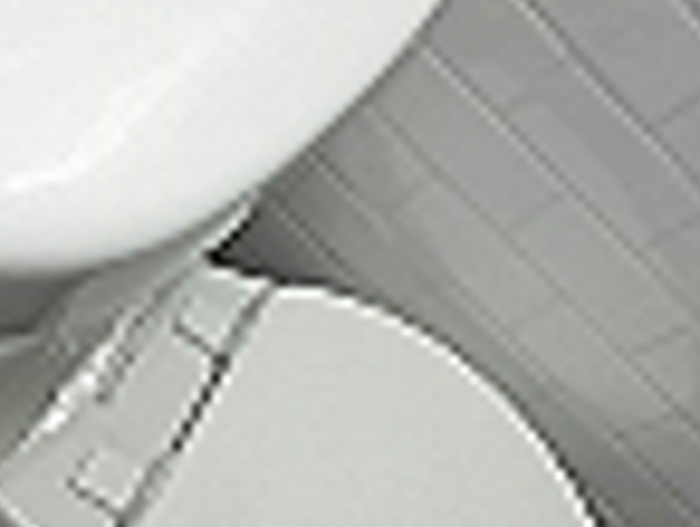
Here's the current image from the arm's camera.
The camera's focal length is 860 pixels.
distance camera to the spot at (407, 100) (cm)	64.7
further back: the spot at (186, 91) or the spot at (695, 186)	spot at (695, 186)
the spot at (656, 282) range from camera (cm)	64.0
the spot at (23, 407) to the spot at (407, 100) straight line (cm)	34.0
